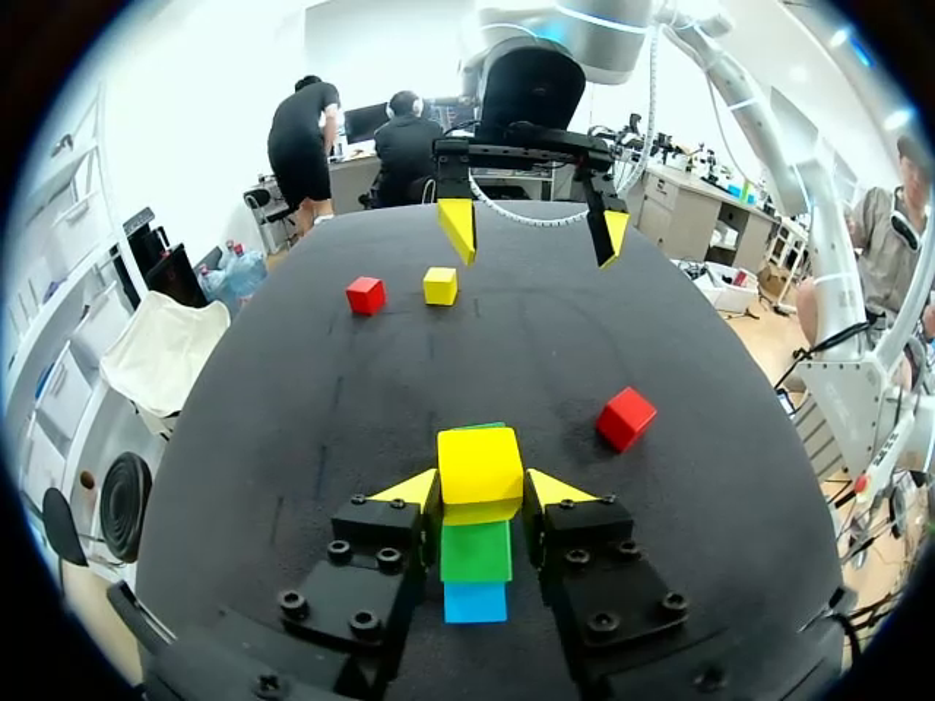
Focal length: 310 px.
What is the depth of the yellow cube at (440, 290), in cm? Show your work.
True size ~ 4.0 cm
Edge pixels: (440, 267), (440, 304)
Size in the image = 304 - 267 = 37 px
Distance = focal length * true size / size in the image = 310 * 4.0 / 37 = 33.5 cm
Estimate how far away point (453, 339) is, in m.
0.30
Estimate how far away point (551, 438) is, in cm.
21.9
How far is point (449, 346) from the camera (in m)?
0.29
